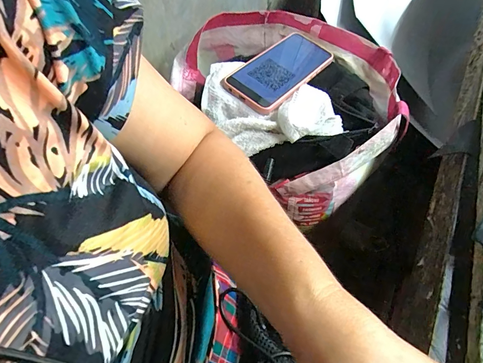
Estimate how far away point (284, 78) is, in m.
0.450
